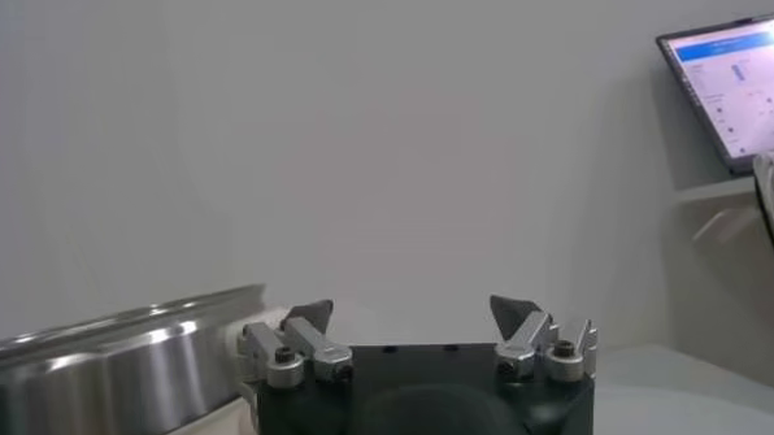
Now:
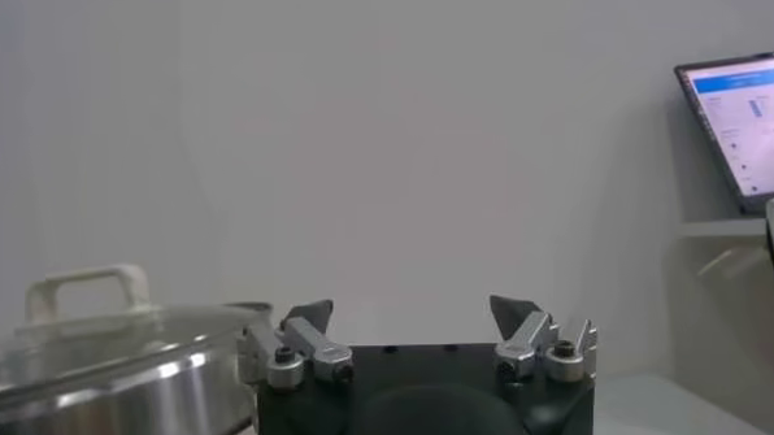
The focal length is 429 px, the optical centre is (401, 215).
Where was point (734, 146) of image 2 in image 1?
[719, 110]
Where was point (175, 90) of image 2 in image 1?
[163, 87]
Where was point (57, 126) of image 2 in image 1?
[46, 130]
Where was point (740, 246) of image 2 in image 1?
[732, 207]
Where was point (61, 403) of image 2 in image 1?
[52, 366]
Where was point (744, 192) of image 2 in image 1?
[732, 154]
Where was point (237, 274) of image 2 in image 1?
[232, 267]
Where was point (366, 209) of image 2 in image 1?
[359, 195]
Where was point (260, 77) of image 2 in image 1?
[246, 70]
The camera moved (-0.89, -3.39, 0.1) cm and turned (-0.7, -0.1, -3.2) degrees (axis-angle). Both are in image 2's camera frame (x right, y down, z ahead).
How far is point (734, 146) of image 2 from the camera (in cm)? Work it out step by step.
Same point in image 1: (719, 110)
Lens distortion: small
Corrected for the turn = (719, 110) rotated by (0.7, 0.1, 3.2) degrees = (727, 122)
Parallax in y = 122 - 146 = -24 px
Pixels from centre = 122 - 215 = -93 px
Depth = (focal length * move down - pixels from centre * move ahead) / parallax = (429 * (-3.39) - (-93) * 0.1) / (-24) = (-1454.31 - (-9.3)) / (-24) = -1445.01 / (-24) = 60.2 cm
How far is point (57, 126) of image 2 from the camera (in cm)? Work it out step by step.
Same point in image 1: (46, 130)
Lens distortion: small
Corrected for the turn = (46, 130) rotated by (0.7, 0.1, 3.2) degrees = (52, 105)
Parallax in y = 105 - 126 = -21 px
Pixels from centre = 105 - 215 = -110 px
Depth = (focal length * move down - pixels from centre * move ahead) / parallax = (429 * (-3.39) - (-110) * 0.1) / (-21) = (-1454.31 - (-11)) / (-21) = -1443.31 / (-21) = 68.7 cm
